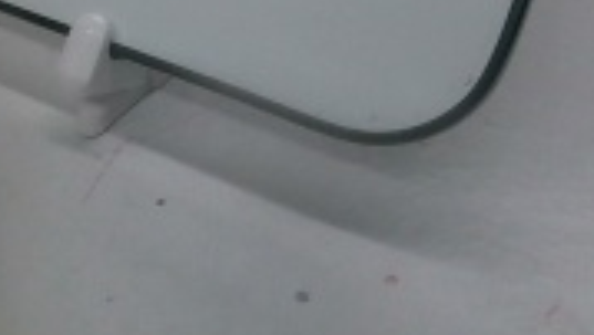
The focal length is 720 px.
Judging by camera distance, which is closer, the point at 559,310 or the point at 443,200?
the point at 559,310

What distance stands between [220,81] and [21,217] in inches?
2.53

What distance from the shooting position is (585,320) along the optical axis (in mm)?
175

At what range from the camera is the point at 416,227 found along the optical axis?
192mm

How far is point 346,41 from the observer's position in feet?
0.573

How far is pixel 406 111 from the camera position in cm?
17.2

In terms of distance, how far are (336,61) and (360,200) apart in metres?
0.041

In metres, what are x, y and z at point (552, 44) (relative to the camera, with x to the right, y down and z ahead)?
(0.085, -0.042, 0.248)

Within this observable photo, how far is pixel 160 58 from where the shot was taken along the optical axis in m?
0.190

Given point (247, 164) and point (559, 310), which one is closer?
point (559, 310)

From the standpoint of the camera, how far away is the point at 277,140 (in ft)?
0.694

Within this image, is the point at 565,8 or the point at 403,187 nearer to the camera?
the point at 403,187

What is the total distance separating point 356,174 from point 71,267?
0.263ft

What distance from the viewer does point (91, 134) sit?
21.0 cm

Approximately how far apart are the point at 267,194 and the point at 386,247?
35mm

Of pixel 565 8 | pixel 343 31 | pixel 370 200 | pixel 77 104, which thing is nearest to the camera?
pixel 343 31

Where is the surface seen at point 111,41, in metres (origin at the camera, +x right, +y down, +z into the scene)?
(-0.052, -0.035, 0.195)

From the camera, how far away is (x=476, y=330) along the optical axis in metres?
0.172

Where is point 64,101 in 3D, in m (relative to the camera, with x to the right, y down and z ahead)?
(-0.073, -0.021, 0.220)

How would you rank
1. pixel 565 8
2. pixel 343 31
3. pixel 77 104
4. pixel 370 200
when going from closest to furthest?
1. pixel 343 31
2. pixel 370 200
3. pixel 77 104
4. pixel 565 8

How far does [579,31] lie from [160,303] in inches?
6.77

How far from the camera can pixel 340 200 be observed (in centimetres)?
19.7

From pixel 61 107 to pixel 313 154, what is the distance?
0.079 meters
